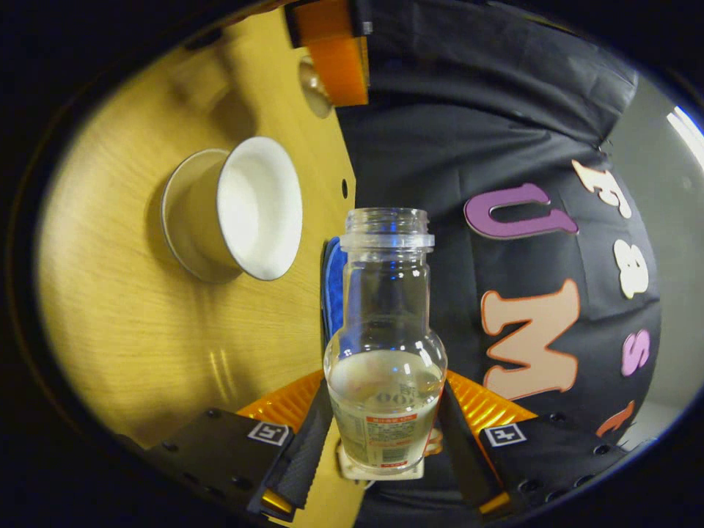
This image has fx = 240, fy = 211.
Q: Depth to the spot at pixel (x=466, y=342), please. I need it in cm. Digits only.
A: 49.0
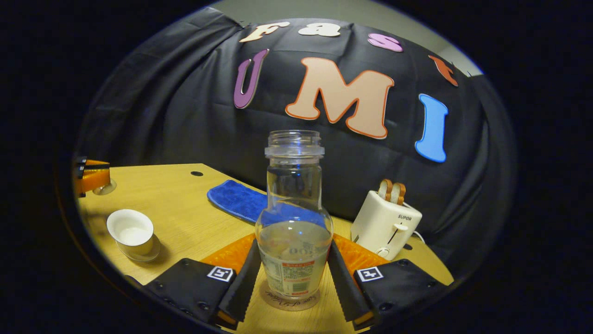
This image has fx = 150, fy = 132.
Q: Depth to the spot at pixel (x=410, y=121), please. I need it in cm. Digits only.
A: 38.1
